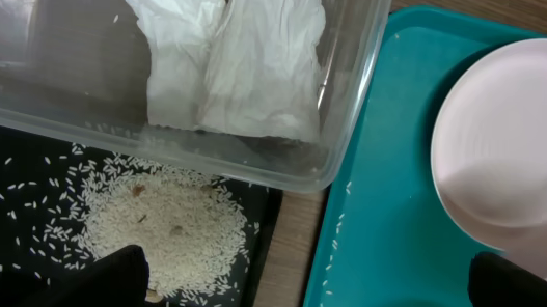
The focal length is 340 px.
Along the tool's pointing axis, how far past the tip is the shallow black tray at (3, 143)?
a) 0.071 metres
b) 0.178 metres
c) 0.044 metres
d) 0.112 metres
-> b)
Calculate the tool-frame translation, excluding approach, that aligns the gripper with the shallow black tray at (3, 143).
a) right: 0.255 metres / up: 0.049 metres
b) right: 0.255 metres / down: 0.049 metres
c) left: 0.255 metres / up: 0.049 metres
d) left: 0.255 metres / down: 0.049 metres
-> d)
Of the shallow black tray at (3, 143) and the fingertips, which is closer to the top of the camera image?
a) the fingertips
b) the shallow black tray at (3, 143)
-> b)
